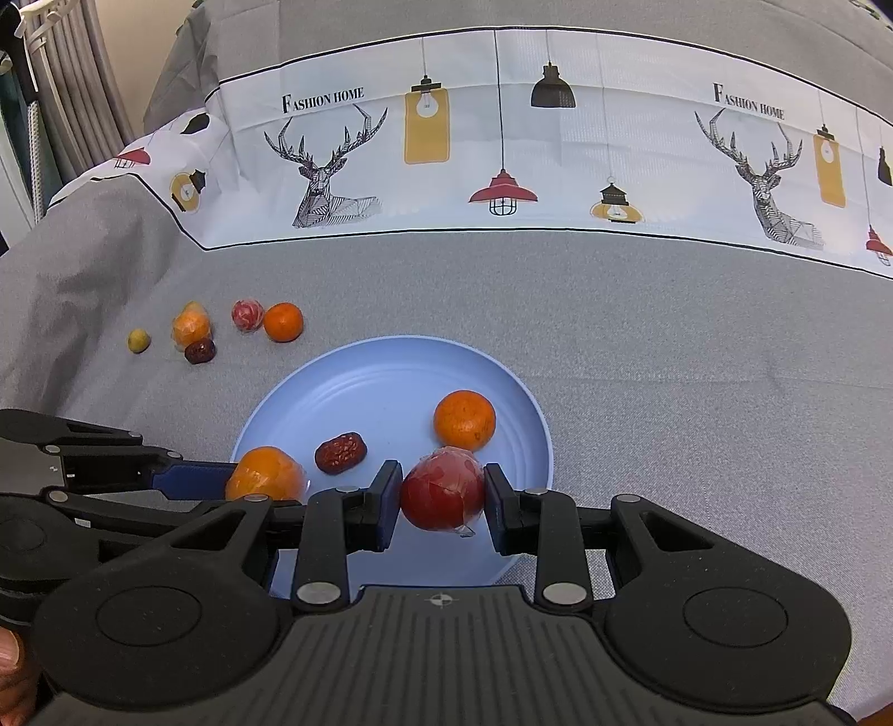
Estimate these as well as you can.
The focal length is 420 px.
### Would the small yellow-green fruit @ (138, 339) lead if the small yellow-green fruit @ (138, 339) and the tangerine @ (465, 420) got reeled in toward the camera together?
No.

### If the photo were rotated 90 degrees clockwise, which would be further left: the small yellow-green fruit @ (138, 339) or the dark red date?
The dark red date.

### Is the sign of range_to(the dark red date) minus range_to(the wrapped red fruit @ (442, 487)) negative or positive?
Positive.

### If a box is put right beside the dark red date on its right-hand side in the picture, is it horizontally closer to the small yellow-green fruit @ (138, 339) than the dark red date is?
No.

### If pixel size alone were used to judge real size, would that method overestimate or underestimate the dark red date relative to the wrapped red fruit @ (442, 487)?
Underestimate.

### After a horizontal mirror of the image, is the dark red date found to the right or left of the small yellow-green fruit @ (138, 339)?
Left.

